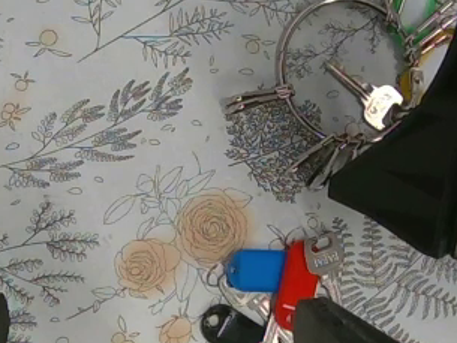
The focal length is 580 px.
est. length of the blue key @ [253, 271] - 30 mm
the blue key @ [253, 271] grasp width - 21 mm
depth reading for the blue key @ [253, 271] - 304 mm
